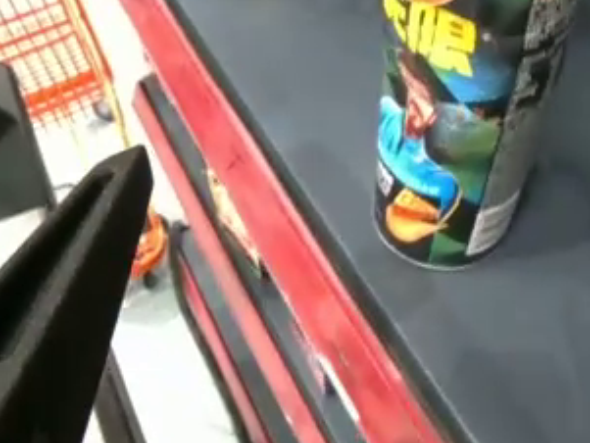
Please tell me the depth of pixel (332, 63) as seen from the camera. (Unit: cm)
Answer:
36.4 cm
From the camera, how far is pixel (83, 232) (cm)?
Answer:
9.9 cm
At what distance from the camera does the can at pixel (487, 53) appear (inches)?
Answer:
7.4 in
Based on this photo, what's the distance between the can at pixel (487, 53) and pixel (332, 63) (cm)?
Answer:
18.5 cm
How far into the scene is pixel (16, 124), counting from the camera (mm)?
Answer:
539 mm
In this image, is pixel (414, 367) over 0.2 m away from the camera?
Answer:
Yes
